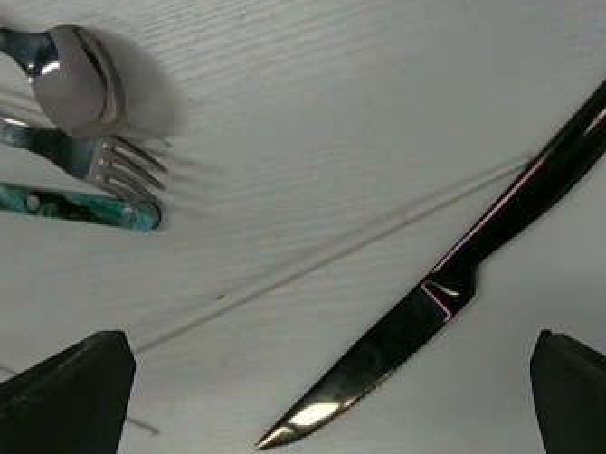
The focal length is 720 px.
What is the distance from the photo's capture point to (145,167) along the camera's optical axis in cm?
30.1

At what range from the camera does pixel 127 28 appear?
29.4 cm

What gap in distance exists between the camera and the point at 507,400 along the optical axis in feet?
0.91

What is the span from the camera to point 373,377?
0.942ft

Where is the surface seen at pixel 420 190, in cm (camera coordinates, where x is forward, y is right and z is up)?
(27.2, 4.5, 1.4)

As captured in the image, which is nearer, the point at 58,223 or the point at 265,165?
the point at 265,165

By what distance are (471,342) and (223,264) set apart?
0.11m

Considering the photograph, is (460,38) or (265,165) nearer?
(460,38)

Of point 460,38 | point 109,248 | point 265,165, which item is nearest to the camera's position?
point 460,38

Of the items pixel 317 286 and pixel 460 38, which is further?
pixel 317 286

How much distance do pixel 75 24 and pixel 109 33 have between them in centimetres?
1.6

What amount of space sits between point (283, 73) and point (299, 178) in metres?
0.04

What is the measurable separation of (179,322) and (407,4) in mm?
161

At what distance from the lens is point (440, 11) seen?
25.9 centimetres

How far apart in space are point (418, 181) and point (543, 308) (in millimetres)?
67

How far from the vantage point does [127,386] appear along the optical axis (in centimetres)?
15.4

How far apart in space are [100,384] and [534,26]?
7.73 inches

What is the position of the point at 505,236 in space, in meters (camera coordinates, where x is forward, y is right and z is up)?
(0.264, 0.076, -0.003)

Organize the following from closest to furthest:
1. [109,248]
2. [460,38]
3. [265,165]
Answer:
1. [460,38]
2. [265,165]
3. [109,248]

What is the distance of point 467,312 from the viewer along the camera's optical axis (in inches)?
10.82

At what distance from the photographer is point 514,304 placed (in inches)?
10.59

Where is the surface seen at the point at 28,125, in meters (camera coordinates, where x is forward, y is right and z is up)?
(0.310, -0.118, 0.043)

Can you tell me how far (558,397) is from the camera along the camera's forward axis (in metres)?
0.13
